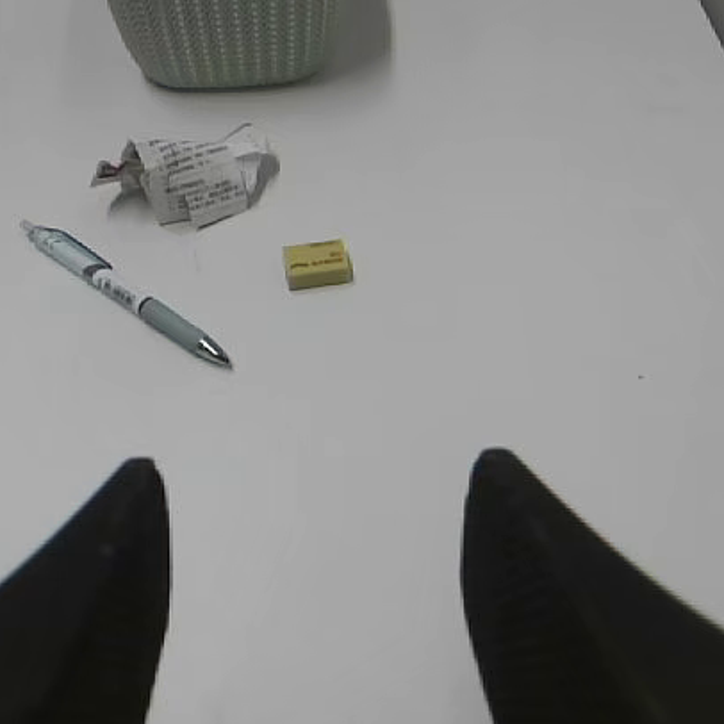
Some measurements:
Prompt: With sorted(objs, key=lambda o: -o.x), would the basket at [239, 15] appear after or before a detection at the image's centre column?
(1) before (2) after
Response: (2) after

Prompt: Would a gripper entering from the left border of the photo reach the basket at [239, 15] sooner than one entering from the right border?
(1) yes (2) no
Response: (1) yes

